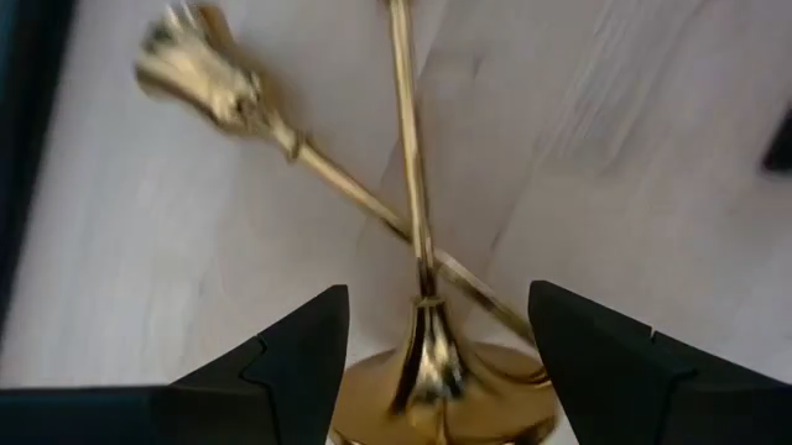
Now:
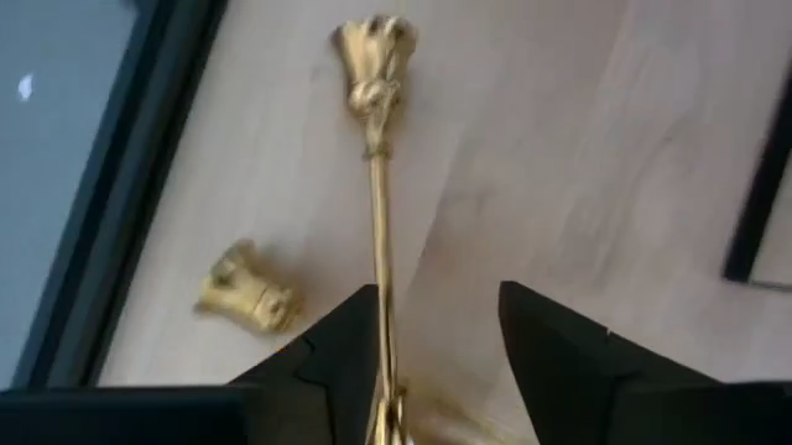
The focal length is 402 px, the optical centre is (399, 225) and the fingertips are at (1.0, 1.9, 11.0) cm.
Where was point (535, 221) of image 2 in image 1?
[542, 91]
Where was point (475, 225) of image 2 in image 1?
[469, 93]
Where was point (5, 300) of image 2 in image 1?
out of view
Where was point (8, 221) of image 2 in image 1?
out of view
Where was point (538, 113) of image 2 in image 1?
out of view
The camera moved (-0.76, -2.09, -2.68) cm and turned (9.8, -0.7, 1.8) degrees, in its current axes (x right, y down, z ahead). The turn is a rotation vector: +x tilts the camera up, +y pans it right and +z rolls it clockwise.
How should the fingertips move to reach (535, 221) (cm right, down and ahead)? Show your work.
Match in image 1: (542, 91)
Lens distortion: small
Corrected for the turn = (542, 91) rotated by (-9.8, 0.7, -1.8) degrees = (538, 159)
Parallax in y = 159 - 221 = -62 px
Pixels from centre = 159 - 225 = -66 px
Depth = (focal length * move down - pixels from centre * move ahead) / parallax = (402 * (-2.09) - (-66) * (-2.68)) / (-62) = (-840.18 - 176.88) / (-62) = -1017.06 / (-62) = 16.4 cm
Right of the camera = (x - centre x) * depth / focal length = (535 - 399) * 16.4 / 402 = 5.5 cm
Down from the camera = (y - centre y) * depth / focal length = (221 - 225) * 16.4 / 402 = -0.2 cm
From the fingertips = (right, down, depth) - fingertips = (5.5, -0.2, 16.4) - (1.0, 1.9, 11.0) = (4.5, -2.1, 5.4) cm
If I closed now, would that point be between the fingertips? no
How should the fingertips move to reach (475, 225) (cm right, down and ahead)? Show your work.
Match in image 1: (469, 93)
Lens distortion: small
Corrected for the turn = (469, 93) rotated by (-9.8, 0.7, -1.8) degrees = (468, 164)
Parallax in y = 164 - 225 = -61 px
Pixels from centre = 164 - 225 = -61 px
Depth = (focal length * move down - pixels from centre * move ahead) / parallax = (402 * (-2.09) - (-61) * (-2.68)) / (-61) = (-840.18 - 163.48) / (-61) = -1003.66 / (-61) = 16.5 cm
Right of the camera = (x - centre x) * depth / focal length = (475 - 399) * 16.5 / 402 = 3.1 cm
Down from the camera = (y - centre y) * depth / focal length = (225 - 225) * 16.5 / 402 = 0.0 cm
From the fingertips = (right, down, depth) - fingertips = (3.1, 0.0, 16.5) - (1.0, 1.9, 11.0) = (2.1, -1.9, 5.5) cm
If I closed now, would that point be between the fingertips? no
